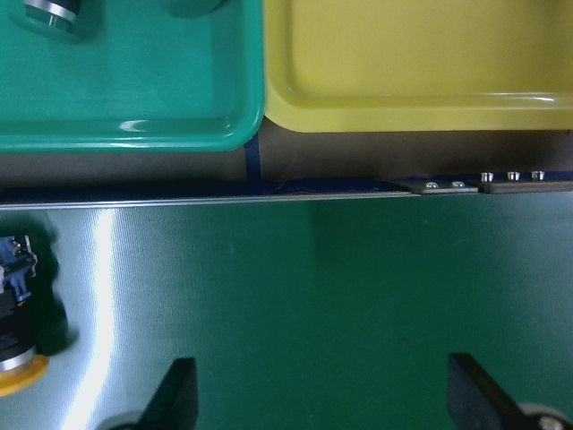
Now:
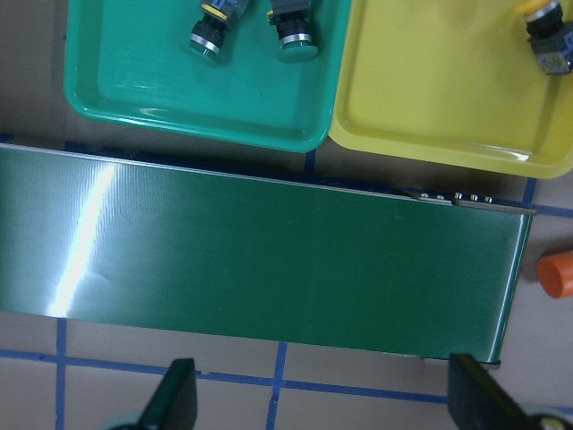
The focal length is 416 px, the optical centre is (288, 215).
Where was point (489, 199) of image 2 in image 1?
[539, 174]
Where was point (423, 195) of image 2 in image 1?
[429, 186]
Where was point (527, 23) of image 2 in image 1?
out of view
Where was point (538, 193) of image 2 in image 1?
out of view
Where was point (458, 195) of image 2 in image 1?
[488, 177]
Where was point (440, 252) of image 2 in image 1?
[473, 272]
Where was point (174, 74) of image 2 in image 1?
[24, 67]
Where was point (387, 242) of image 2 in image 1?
[383, 271]
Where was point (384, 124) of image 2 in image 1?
[353, 88]
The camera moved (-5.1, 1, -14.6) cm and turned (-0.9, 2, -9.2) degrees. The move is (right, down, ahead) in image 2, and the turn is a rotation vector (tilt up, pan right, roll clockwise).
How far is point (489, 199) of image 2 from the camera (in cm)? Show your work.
Same point in image 1: (539, 174)
Lens distortion: small
With the camera's turn undone = (539, 174) rotated by (0.9, -2, 9.2) degrees = (524, 207)
Shift in x = 524 - 489 = 35 px
Pixels from centre = 524 - 288 = 236 px
Depth = (focal length * move right - pixels from centre * move ahead) / shift = (416 * (-5.1) - 236 * (-14.6)) / 35 = (-2121.6 - (-3445.6)) / 35 = 1324 / 35 = 37.8 cm
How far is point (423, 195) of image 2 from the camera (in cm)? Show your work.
Same point in image 1: (429, 186)
Lens distortion: small
With the camera's turn undone = (429, 186) rotated by (0.9, -2, 9.2) degrees = (416, 201)
Shift in x = 416 - 423 = -7 px, too small to triangulate
Depth: about 37.6 cm
